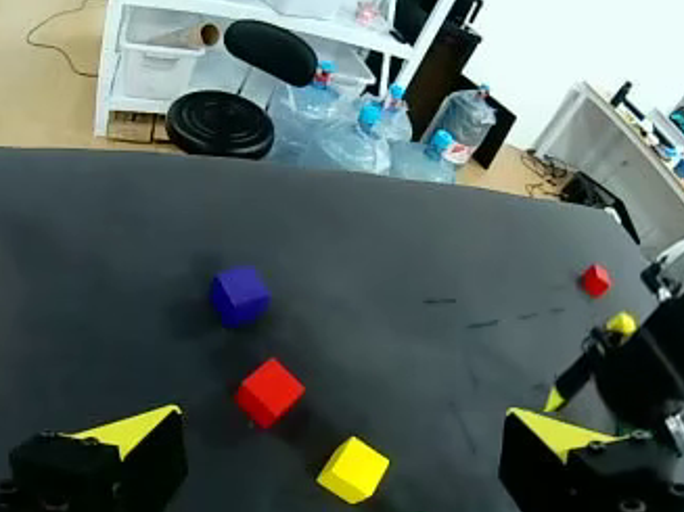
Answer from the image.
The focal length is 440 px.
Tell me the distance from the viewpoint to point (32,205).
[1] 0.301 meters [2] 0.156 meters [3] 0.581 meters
1
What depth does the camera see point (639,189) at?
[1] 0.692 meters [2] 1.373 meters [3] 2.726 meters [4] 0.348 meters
3
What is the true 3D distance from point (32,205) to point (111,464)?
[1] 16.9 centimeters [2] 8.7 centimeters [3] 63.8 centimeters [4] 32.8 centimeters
4
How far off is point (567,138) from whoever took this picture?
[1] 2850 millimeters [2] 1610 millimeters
1
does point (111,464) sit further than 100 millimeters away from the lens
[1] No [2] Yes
1
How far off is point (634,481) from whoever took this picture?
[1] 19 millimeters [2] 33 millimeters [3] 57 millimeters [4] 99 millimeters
3
